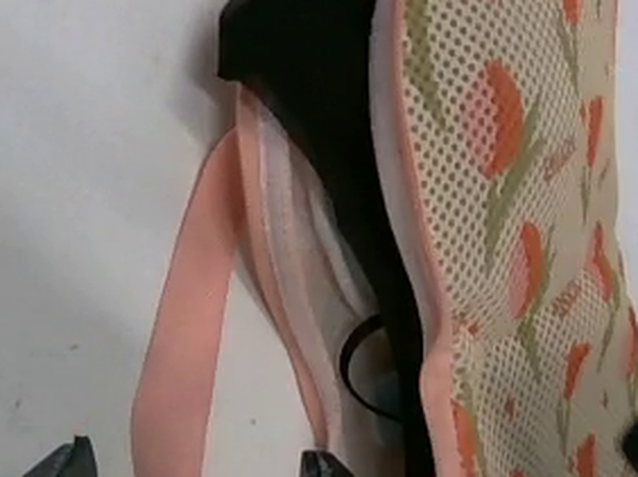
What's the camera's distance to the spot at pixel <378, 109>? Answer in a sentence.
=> Its depth is about 23.1cm.
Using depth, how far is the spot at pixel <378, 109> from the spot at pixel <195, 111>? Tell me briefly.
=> Just about 5.1cm.
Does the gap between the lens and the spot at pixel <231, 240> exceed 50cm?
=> No
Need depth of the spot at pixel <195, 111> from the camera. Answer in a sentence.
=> It's 24.8cm away.
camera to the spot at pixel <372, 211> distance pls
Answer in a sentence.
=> Its depth is about 24.3cm.
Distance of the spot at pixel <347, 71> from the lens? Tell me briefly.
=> About 23.4cm from the camera.
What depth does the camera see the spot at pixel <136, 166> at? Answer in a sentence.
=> The spot at pixel <136, 166> sits about 23.2cm away.
